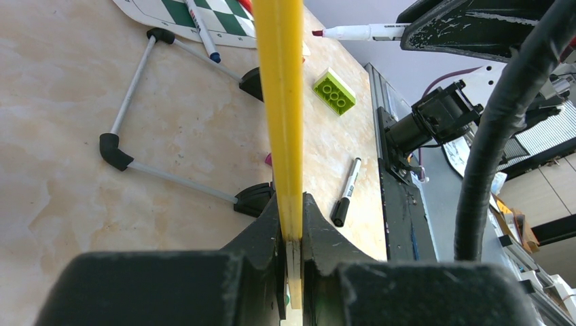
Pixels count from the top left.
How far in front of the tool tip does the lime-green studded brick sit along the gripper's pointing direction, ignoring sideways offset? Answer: 30.3cm
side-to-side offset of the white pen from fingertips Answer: 6.4cm right
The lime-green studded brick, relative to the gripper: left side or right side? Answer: Right
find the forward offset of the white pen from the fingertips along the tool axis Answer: 12.0cm
